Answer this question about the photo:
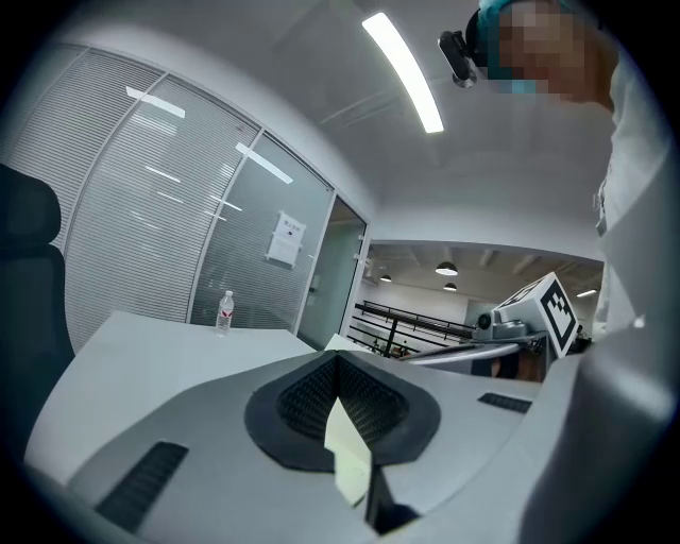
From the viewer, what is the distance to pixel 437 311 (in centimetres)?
509.0

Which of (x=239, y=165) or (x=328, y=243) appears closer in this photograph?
(x=239, y=165)

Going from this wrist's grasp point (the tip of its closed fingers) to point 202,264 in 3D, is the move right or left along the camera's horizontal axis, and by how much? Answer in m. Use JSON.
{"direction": "left", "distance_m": 1.022}

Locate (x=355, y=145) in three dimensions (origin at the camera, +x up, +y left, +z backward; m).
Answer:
(1.994, -0.273, -2.103)

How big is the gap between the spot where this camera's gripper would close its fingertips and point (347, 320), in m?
2.445

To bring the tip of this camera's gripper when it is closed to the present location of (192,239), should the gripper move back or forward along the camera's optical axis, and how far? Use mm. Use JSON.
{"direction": "forward", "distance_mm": 807}

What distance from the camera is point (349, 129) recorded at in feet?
5.989

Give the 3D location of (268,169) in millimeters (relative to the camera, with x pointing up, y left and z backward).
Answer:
(964, 646, -1274)

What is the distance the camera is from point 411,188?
2497 mm

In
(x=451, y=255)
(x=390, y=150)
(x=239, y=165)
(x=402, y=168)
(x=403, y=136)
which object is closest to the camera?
(x=239, y=165)

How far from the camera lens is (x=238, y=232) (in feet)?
3.874

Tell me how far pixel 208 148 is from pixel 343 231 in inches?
75.04

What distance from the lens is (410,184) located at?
99.32 inches

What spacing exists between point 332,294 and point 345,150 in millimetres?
2151

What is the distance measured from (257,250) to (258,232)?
161mm

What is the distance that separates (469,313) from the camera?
458.0 centimetres

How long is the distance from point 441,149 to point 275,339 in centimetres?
312.2

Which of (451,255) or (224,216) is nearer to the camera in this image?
(224,216)

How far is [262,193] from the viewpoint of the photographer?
4.207 ft

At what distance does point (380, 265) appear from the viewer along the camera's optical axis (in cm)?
565.1

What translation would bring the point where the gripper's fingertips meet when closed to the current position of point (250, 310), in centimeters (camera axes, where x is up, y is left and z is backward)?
(-29.1, 80.4, -122.7)

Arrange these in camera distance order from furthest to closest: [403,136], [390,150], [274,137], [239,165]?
1. [390,150]
2. [403,136]
3. [274,137]
4. [239,165]

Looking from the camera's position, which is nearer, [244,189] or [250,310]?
[244,189]

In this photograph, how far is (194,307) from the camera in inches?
38.31

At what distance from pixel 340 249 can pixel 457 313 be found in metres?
5.114

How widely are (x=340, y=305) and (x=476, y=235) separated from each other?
219.4 centimetres

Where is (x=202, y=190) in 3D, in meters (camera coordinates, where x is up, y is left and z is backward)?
(0.614, 1.008, -0.907)
